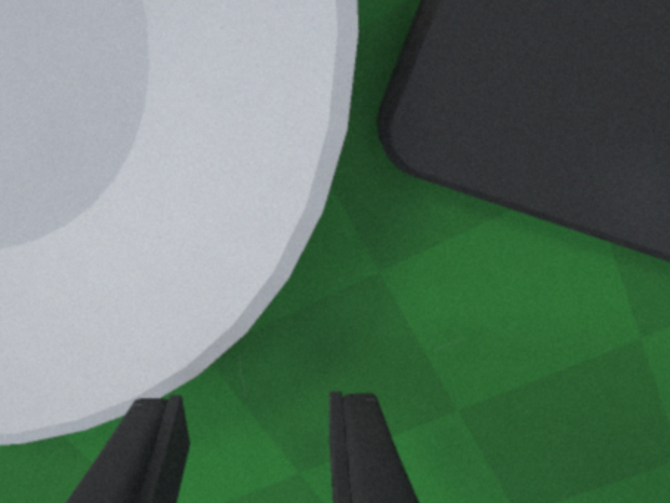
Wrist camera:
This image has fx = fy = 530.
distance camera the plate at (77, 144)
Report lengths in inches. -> Around 4.1 inches.
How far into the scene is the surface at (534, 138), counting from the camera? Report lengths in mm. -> 102 millimeters or so.
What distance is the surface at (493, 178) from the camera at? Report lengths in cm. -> Roughly 10.6 centimeters.
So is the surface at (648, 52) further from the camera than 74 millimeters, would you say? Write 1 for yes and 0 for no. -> 1
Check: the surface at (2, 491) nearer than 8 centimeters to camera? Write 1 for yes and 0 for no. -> 0
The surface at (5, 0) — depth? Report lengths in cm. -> That's 9.1 centimeters.
